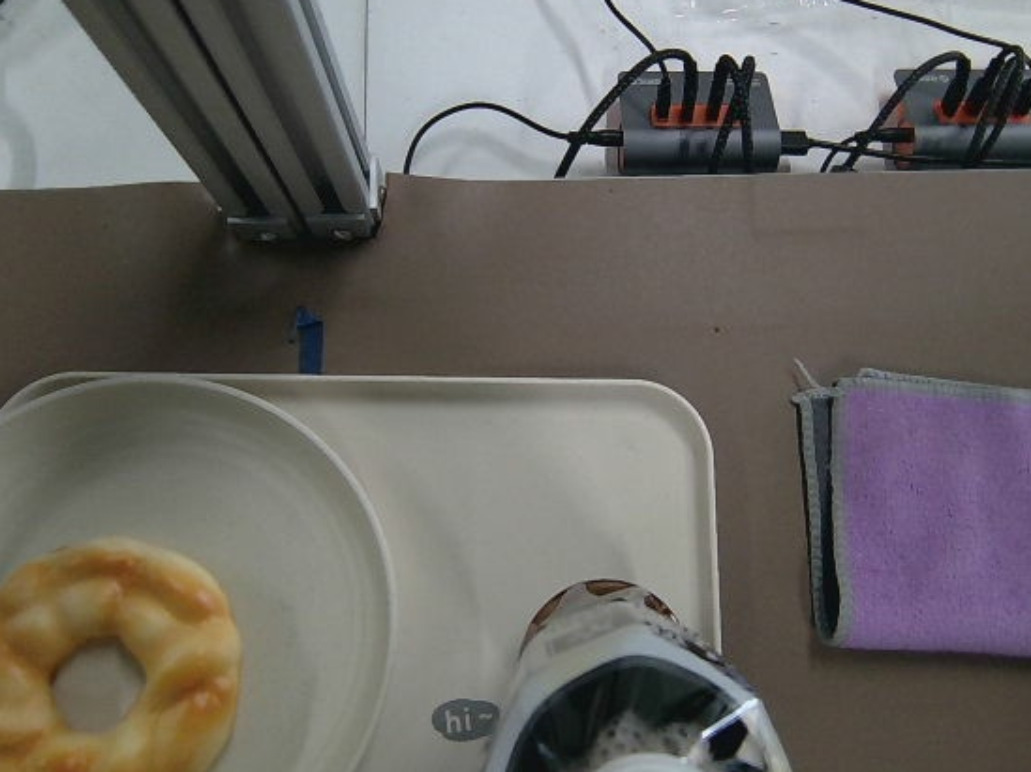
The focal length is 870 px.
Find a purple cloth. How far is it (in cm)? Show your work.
Position in the image: (977, 509)
Edge pixels: (973, 650), (988, 387)
Size in the image = sqrt((988 - 973)^2 + (650 - 387)^2) = 263 px
Actual size: about 11.5 cm
Depth = focal length * actual size / size in the image = 870 * 11.5 / 263 = 38.0 cm
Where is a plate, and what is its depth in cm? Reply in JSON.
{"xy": [188, 466], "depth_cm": 36.3}
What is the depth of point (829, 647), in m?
0.372
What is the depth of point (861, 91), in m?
0.561
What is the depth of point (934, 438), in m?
0.386
